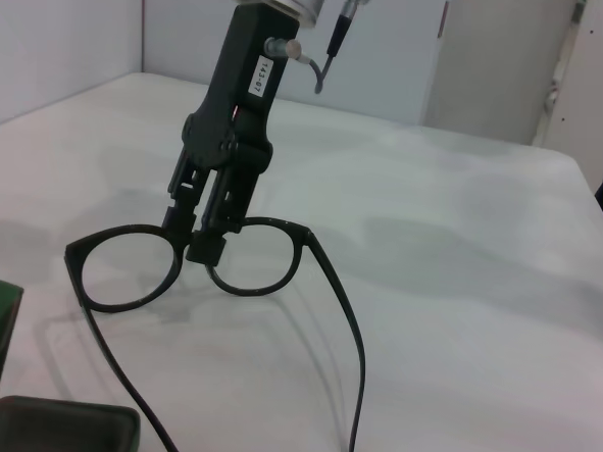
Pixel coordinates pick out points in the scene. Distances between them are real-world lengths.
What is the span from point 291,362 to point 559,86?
1.630 metres

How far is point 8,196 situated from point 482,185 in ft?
1.451

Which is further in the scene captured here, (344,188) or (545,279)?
(344,188)

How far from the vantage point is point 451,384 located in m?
0.348

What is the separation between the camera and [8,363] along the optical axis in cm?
31.7

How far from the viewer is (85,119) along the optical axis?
0.657 meters

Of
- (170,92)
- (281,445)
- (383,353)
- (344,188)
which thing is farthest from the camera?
(170,92)

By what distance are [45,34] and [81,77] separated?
8.6cm

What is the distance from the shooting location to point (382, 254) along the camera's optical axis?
47.7 centimetres

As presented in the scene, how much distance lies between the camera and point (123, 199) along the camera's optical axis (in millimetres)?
501

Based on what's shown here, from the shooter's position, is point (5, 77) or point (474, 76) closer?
point (5, 77)

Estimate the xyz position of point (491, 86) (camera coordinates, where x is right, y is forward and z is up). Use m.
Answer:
(0.527, 1.745, 0.389)

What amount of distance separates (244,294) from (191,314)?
0.134ft

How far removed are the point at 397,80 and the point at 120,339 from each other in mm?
565

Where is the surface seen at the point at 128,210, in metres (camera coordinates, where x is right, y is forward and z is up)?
(-0.135, 0.485, 0.012)

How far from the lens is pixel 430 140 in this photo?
2.514 ft

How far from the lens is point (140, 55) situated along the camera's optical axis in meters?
0.856

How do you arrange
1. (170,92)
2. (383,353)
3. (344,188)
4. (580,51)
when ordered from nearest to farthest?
(383,353)
(344,188)
(170,92)
(580,51)

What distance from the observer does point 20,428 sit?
0.824 feet

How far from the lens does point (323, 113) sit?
2.663 ft

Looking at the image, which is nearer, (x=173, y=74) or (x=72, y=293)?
(x=72, y=293)

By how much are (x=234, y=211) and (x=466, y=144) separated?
1.598 feet

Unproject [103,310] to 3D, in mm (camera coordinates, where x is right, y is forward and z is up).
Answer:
(-116, 365, -50)
